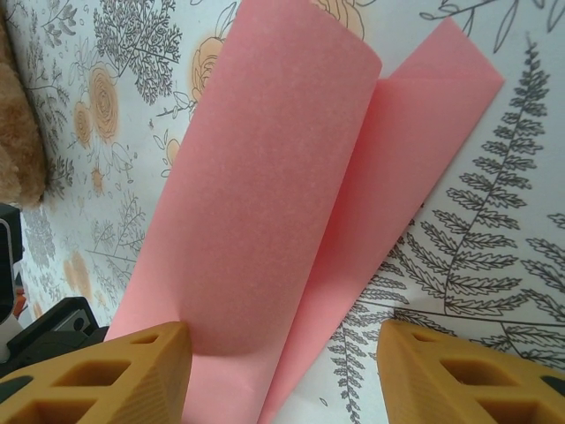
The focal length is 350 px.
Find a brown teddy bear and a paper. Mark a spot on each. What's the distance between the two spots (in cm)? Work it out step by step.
Brown teddy bear: pixel (22, 158), depth ≈ 26.9 cm
Paper: pixel (240, 221), depth ≈ 8.3 cm
Difference in the image plane ≈ 19.8 cm
Depth difference = 26.9 - 8.3 = 18.6 cm
Distance = sqrt(difference in the image plane^2 + depth difference^2) = sqrt(19.8^2 + 18.6^2) = 27.2 cm
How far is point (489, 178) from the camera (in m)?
0.069
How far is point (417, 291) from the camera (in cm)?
8.5
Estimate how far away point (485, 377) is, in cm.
7.1
